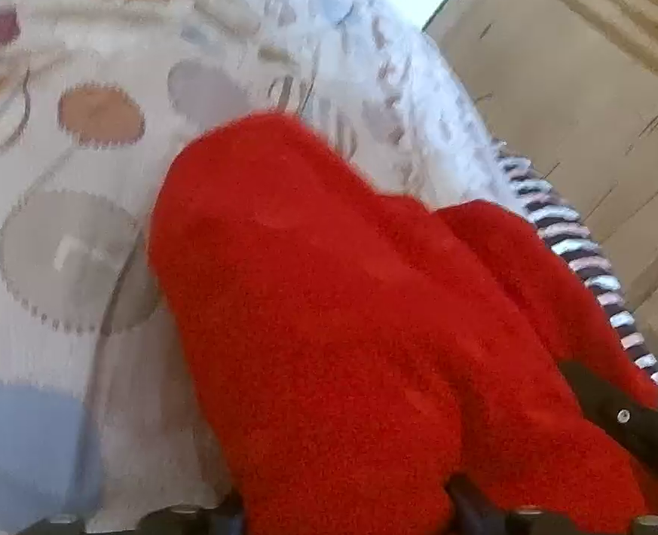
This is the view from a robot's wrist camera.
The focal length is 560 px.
> Tell me which of the red garment at (352, 313) and the striped cloth at (586, 252) sits nearer to the lens.
(A) the striped cloth
(B) the red garment
B
> Find the depth of the spot at (111, 131).
(A) 10in
(B) 7in
(C) 16in
A
> Depth-wise, which is further back, the spot at (263, 106) or the spot at (12, 243)?
(A) the spot at (263, 106)
(B) the spot at (12, 243)
A
> Which is the far one, the spot at (608, 139) or the spot at (235, 323)?
(A) the spot at (608, 139)
(B) the spot at (235, 323)
A
> Camera distance of the spot at (317, 86)?
(A) 17in
(B) 26in
A
> Camera distance of the spot at (237, 378)?
(A) 3in
(B) 6in
B
